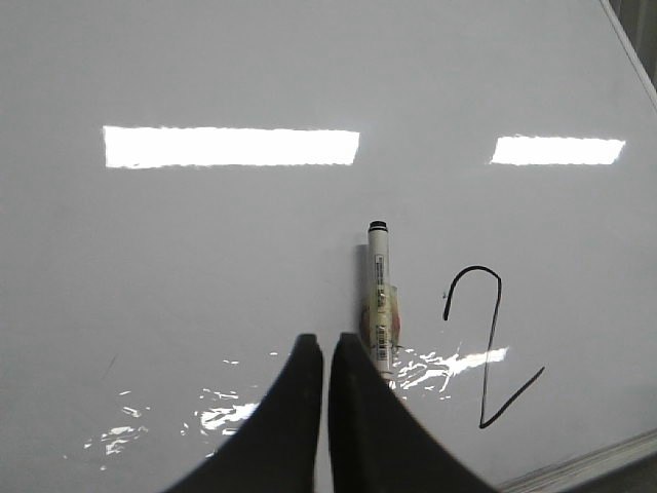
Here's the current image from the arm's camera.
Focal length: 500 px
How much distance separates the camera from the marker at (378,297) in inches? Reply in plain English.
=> Maybe 13.9in.
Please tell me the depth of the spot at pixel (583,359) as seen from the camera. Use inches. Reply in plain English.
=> It's about 17.2in away.
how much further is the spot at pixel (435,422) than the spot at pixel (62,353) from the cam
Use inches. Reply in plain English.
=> Roughly 2.9in farther from the camera.
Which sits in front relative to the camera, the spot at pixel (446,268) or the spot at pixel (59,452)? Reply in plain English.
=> The spot at pixel (59,452).
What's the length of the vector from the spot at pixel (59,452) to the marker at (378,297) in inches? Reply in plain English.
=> ~8.1in
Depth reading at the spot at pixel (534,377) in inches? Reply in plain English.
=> Looks like 16.0in.
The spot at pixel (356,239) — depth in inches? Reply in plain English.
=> Somewhere near 15.4in.
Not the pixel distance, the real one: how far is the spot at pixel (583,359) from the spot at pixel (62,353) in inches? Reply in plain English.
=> approx 15.7in
